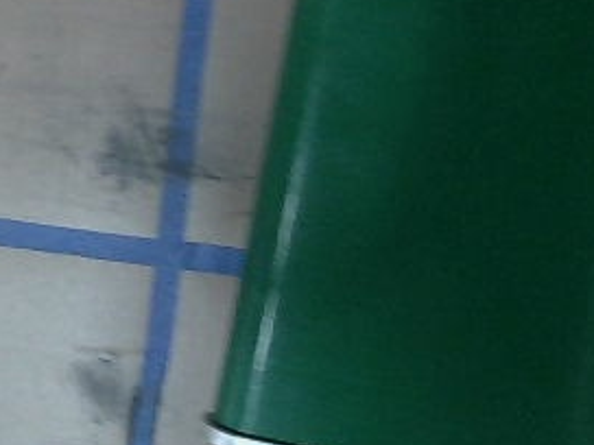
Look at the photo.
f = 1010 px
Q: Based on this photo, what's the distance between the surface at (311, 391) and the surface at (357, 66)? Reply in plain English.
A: The 3D distance between the surface at (311, 391) and the surface at (357, 66) comes to 97 millimeters.
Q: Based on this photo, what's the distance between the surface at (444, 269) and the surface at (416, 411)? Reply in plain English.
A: The 3D distance between the surface at (444, 269) and the surface at (416, 411) comes to 44 millimeters.
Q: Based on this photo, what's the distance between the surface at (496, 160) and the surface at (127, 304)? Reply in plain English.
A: The 3D distance between the surface at (496, 160) and the surface at (127, 304) comes to 143 millimeters.
